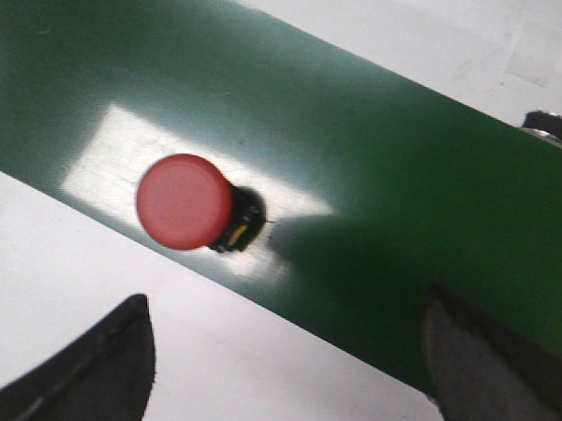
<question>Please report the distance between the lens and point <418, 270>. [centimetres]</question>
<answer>24.7 centimetres</answer>
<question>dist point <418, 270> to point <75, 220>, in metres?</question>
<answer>0.238 metres</answer>
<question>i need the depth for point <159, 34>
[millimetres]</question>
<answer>261 millimetres</answer>
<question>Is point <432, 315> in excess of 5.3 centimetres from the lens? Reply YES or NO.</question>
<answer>YES</answer>
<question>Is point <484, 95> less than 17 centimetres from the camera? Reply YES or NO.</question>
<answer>NO</answer>
